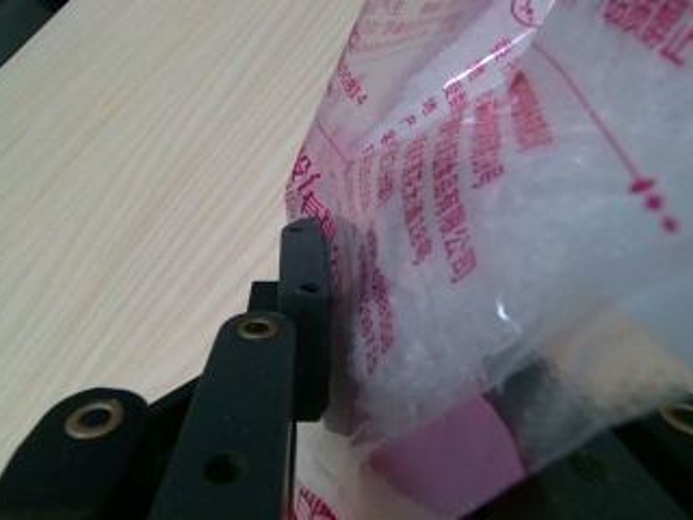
> Estimate the distance that separates point [7, 196] and point [323, 388]. In millimetres, please. Digits only.
279
> Please compare point [323, 388] and point [29, 371] and say which is nearer to the camera.
point [323, 388]
> From this vantage point, how far off is point [293, 27] in millimetres? Digits only.
259
> Depth check: is point [7, 196] in front of point [92, 354] from the camera's point of view?
no
